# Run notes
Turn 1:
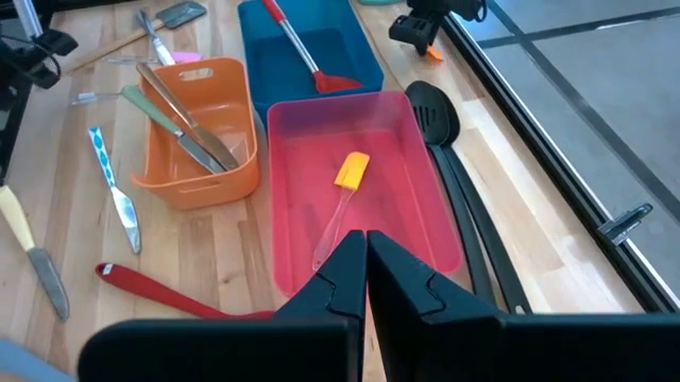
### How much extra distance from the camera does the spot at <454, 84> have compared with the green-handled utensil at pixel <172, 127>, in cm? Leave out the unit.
10.8

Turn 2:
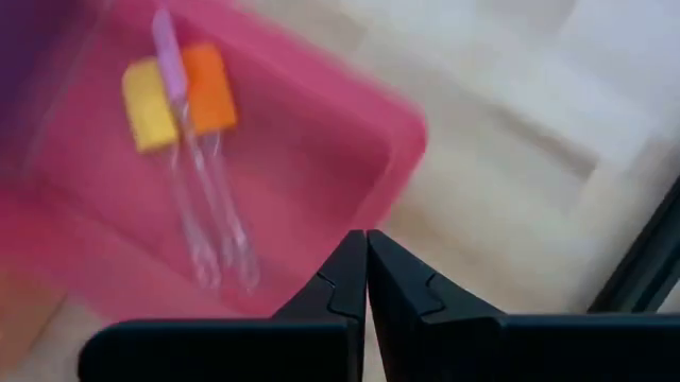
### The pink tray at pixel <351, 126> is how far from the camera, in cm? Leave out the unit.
24.1

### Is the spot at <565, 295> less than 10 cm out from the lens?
No

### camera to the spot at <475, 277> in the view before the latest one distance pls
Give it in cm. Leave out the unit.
38.4

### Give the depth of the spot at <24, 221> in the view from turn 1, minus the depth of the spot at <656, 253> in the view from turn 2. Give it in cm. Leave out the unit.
21.3

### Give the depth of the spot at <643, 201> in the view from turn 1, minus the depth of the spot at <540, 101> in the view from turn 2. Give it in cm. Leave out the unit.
119.0

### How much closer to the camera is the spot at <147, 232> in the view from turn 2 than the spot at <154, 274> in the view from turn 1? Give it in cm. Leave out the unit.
14.4

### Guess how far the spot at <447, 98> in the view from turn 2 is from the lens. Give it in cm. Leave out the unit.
23.6

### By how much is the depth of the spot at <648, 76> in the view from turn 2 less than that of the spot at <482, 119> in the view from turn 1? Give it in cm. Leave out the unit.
30.0

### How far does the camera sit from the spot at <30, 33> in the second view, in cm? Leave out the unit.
23.2

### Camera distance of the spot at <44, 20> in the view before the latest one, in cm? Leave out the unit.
66.3

